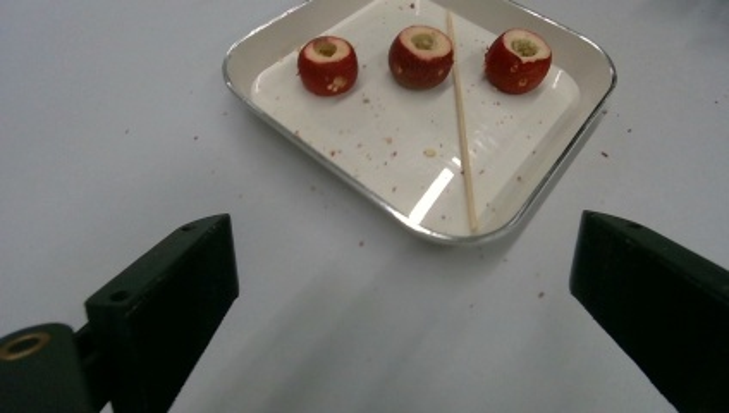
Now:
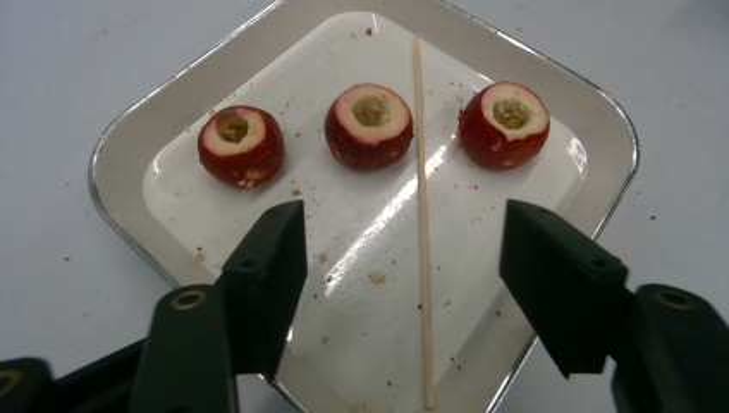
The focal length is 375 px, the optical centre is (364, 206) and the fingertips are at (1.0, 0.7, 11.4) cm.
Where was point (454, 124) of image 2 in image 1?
[481, 61]
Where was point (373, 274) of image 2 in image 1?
[427, 151]
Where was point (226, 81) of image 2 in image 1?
[310, 29]
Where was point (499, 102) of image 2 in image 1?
[515, 41]
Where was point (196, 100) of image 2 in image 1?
[289, 39]
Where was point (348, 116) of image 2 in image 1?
[409, 43]
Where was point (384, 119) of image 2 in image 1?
[433, 48]
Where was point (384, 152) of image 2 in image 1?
[434, 68]
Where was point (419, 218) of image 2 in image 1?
[457, 120]
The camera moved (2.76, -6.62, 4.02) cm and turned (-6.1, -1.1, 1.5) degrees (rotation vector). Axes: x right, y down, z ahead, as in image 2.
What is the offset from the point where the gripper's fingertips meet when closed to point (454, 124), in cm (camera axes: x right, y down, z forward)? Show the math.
Match in image 1: (481, 61)
Lens distortion: small
Without the rotation = (481, 61) rotated by (6.1, 1.1, -1.5) degrees = (490, 8)
Parallax in y = 8 − 124 = -116 px
Pixels from centre = 8 − 206 = -198 px
Depth = (focal length × move down − pixels from centre × move ahead) / parallax = (375 × (-6.62) − (-198) × 4.02) / (-116) = (-2482.5 − (-795.96)) / (-116) = -1686.54 / (-116) = 14.5 cm
Right of the camera = (x − centre x) × depth / focal length = (454 − 364) × 14.5 / 375 = 3.5 cm
Down from the camera = (y − centre y) × depth / focal length = (124 − 206) × 14.5 / 375 = -3.2 cm
Offset = (right, down, depth) − fingertips = (3.5, -3.2, 14.5) − (1.0, 0.7, 11.4) = (2.5, -3.9, 3.1) cm
Between the fingers? no
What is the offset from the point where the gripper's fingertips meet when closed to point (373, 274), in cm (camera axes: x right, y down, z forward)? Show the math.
Match in image 1: (427, 151)
Lens distortion: small
Without the rotation = (427, 151) rotated by (6.1, 1.1, -1.5) degrees = (434, 107)
Parallax in y = 107 − 274 = -167 px
Pixels from centre = 107 − 206 = -99 px
Depth = (focal length × move down − pixels from centre × move ahead) / parallax = (375 × (-6.62) − (-99) × 4.02) / (-167) = (-2482.5 − (-397.98)) / (-167) = -2084.52 / (-167) = 12.5 cm
Right of the camera = (x − centre x) × depth / focal length = (373 − 364) × 12.5 / 375 = 0.3 cm
Down from the camera = (y − centre y) × depth / focal length = (274 − 206) × 12.5 / 375 = 2.3 cm
Offset = (right, down, depth) − fingertips = (0.3, 2.3, 12.5) − (1.0, 0.7, 11.4) = (-0.7, 1.6, 1.1) cm
Between the fingers? maybe
